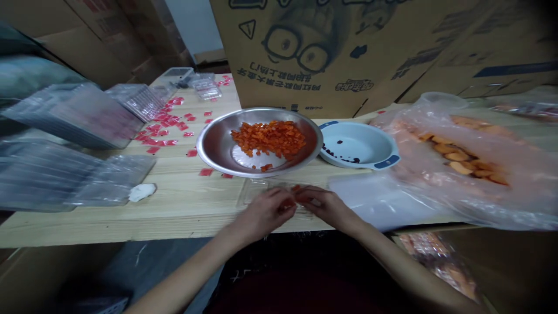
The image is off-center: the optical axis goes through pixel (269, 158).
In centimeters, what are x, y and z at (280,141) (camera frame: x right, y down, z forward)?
(3.9, -7.9, 48.5)

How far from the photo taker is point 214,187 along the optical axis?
1.377 feet

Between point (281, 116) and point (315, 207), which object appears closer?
point (315, 207)

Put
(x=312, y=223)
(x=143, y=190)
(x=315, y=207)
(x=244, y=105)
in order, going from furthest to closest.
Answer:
1. (x=244, y=105)
2. (x=143, y=190)
3. (x=312, y=223)
4. (x=315, y=207)

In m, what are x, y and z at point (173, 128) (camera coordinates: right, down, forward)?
(-0.422, -0.175, 0.607)

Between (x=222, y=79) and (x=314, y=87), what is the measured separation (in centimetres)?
72.4

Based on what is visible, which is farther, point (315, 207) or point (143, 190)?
point (143, 190)

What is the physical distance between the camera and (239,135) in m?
0.52

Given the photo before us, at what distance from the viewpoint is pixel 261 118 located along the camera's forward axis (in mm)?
509

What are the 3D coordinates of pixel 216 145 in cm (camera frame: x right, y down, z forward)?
(-16.1, -5.2, 42.1)

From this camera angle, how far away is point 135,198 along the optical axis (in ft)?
1.28

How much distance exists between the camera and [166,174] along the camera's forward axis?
1.510ft

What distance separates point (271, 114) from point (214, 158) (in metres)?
0.28

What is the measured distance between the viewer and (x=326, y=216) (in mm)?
274

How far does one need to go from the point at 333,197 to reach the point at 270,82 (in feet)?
1.57

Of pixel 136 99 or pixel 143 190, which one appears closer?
pixel 143 190

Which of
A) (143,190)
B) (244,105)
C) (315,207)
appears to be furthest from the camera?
(244,105)

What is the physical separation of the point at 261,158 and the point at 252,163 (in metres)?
0.04

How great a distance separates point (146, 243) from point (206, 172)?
3.386 ft

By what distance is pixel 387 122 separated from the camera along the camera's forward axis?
17.19 inches

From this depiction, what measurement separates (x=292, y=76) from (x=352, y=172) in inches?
17.32

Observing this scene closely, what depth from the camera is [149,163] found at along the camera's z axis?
462 mm

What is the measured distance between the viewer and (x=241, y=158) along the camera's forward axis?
48.1 cm
